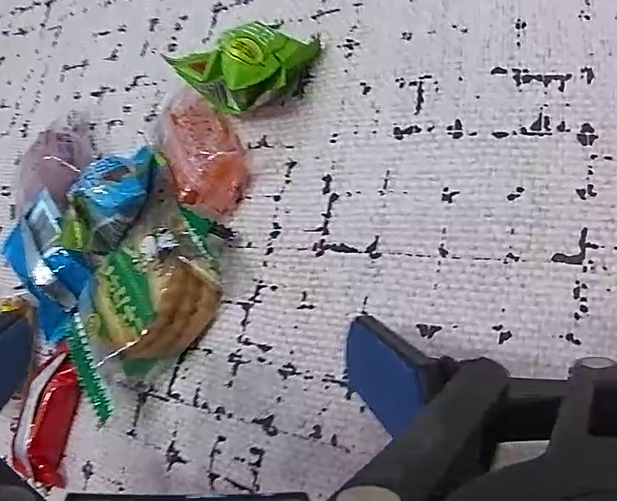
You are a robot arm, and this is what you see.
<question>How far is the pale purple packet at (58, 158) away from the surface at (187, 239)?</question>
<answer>That's roughly 10.7 centimetres.</answer>
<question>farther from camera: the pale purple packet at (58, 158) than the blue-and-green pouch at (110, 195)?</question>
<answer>yep</answer>
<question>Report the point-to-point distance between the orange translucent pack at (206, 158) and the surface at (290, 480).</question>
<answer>About 12.1 centimetres.</answer>
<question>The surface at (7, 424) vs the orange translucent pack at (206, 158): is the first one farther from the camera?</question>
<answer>yep</answer>
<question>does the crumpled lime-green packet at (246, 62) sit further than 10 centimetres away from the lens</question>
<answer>yep</answer>
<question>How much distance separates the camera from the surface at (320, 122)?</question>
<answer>It's roughly 22.4 centimetres from the lens.</answer>
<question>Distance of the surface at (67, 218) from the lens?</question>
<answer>Around 25.7 centimetres.</answer>
